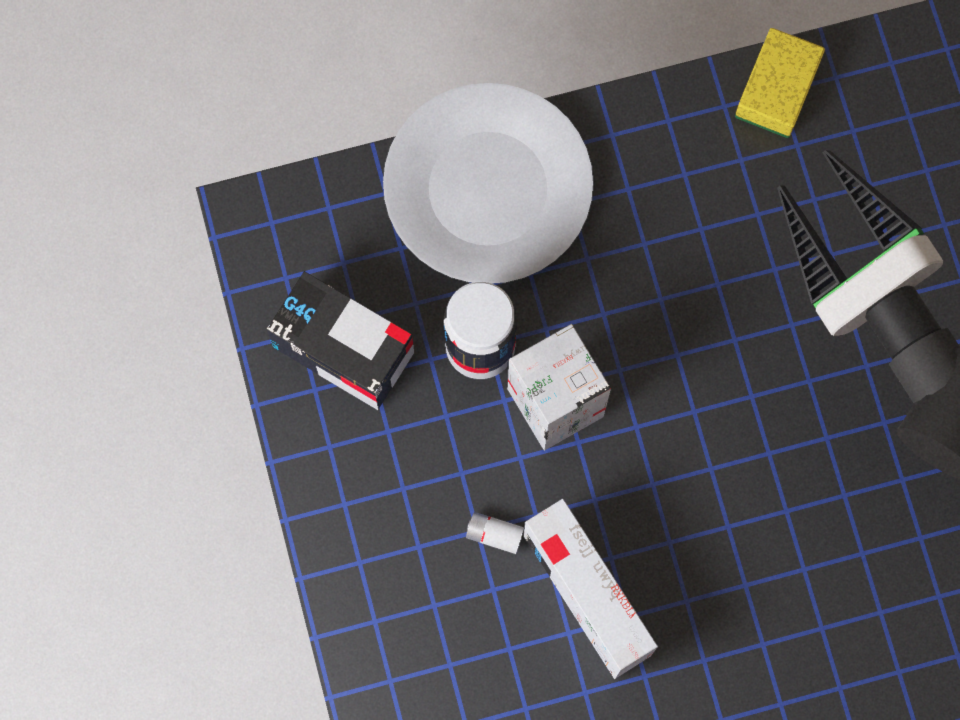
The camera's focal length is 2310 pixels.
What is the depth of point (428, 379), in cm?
222.2
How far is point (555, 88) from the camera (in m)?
3.02
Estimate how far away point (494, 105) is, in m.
2.27
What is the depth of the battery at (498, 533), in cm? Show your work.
True size ≈ 5.1 cm
Opposite edges: (468, 524), (520, 541)
Apparent size = sqrt((520 - 468)^2 + (541 - 524)^2) = 55 px
Depth = focal length * true size / apparent size = 2310 * 5.1 / 55 = 214.2 cm
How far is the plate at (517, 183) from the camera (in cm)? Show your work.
True size ≈ 20.3 cm
Opposite edges: (383, 183), (592, 183)
Apparent size = 592 - 383 = 209 px
Depth = focal length * true size / apparent size = 2310 * 20.3 / 209 = 224.4 cm
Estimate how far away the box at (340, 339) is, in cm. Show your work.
True size ≈ 12.8 cm
Opposite edges: (282, 305), (399, 374)
Apparent size = sqrt((399 - 282)^2 + (374 - 305)^2) = 136 px
Depth = focal length * true size / apparent size = 2310 * 12.8 / 136 = 217.4 cm
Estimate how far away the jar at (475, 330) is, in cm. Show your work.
True size ≈ 6.4 cm
Opposite edges: (445, 330), (515, 330)
Apparent size = 515 - 445 = 70 px
Depth = focal length * true size / apparent size = 2310 * 6.4 / 70 = 211.2 cm
